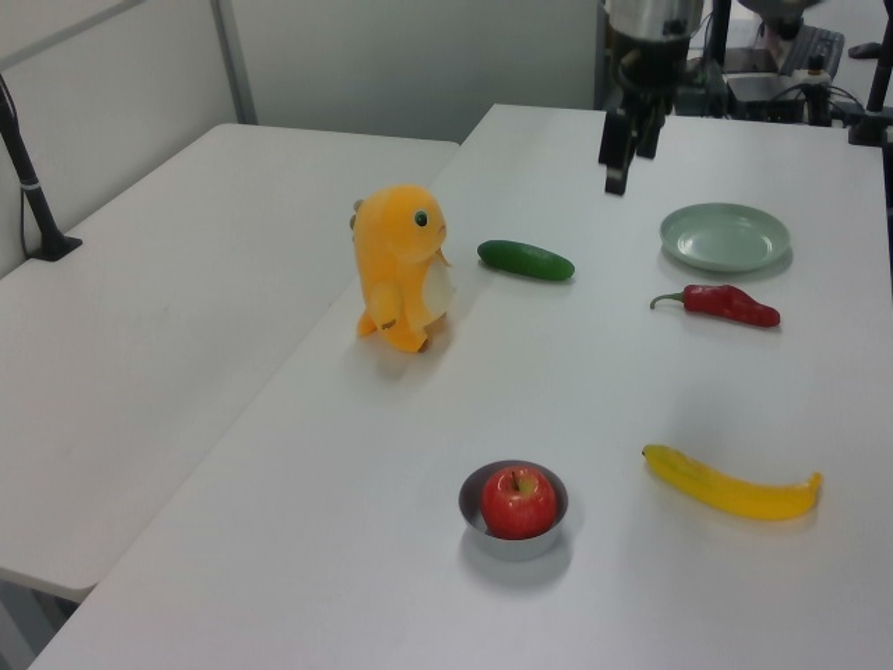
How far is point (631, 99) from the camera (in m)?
0.861
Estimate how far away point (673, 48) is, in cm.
82.9
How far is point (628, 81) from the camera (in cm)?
85.2
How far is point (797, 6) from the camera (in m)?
0.706
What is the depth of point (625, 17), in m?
0.811
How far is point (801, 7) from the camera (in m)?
0.709
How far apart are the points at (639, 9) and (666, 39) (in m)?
0.047
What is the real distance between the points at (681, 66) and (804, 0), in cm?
16.2
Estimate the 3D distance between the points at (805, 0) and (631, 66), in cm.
18.2
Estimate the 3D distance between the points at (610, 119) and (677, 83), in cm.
7.9
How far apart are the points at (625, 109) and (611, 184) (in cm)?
8.4
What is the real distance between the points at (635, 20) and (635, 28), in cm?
0.8
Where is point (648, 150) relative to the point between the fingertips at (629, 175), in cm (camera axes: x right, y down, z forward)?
2.5, -3.2, 2.0
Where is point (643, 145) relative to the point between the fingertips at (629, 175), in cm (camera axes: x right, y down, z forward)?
2.0, -3.7, 1.9
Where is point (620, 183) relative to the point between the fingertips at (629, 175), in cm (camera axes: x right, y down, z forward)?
-2.1, 1.8, -4.9
